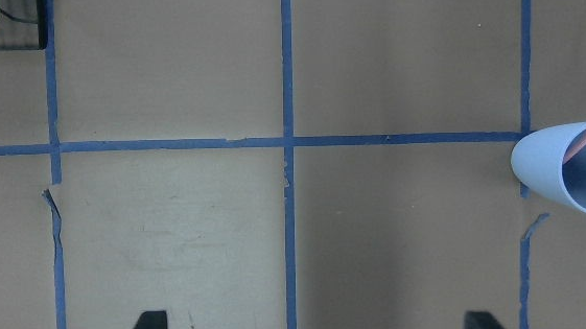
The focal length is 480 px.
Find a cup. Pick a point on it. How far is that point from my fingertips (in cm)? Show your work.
Where the fingertips would meet: pixel (311, 322), depth ≈ 16.0 cm
Cup: pixel (575, 183), depth ≈ 46.8 cm
Ahead = object depth − fingertip depth = 46.8 − 16.0 = 30.8 cm
Right of the fingertips ≈ 27.9 cm
Down from the fingertips ≈ -2.4 cm
Total distance = √(ahead² + right² + down²) = √(30.8² + 27.9² + (-2.4)²) = 41.6 cm
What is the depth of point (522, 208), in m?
0.495
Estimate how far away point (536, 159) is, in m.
0.431
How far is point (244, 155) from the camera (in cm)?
49.5
